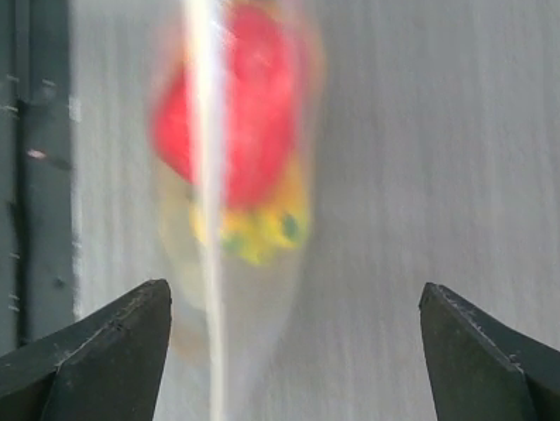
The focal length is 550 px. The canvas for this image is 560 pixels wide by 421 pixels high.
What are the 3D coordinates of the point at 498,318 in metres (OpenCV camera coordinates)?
(0.177, 0.087, 0.437)

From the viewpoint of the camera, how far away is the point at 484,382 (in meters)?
0.10

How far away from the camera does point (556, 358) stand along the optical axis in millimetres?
91

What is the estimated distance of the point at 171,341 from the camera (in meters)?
0.41

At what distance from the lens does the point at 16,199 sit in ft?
1.34

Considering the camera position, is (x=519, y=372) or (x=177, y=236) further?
(x=177, y=236)

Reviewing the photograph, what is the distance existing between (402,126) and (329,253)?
0.390 feet

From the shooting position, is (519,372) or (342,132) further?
(342,132)

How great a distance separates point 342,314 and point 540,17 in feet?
1.00

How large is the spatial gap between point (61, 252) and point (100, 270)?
33mm

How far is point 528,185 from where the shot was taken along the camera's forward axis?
0.45 metres

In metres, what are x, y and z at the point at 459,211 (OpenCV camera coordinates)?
(0.145, 0.001, 0.442)

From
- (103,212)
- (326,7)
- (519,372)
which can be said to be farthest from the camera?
(326,7)

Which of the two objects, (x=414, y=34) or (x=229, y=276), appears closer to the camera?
(x=229, y=276)

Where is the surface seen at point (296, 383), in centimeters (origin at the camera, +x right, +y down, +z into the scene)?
(1.3, 13.1, 41.4)

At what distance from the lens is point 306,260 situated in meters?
0.42

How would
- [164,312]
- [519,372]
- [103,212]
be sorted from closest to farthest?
[519,372] → [164,312] → [103,212]

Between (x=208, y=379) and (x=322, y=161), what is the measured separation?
0.19m

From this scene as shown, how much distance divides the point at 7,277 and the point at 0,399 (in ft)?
1.21

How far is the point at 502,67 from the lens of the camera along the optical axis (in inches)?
18.05

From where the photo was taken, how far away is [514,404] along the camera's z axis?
3.19 inches

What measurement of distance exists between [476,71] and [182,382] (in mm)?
341

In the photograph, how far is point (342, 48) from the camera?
0.45 meters
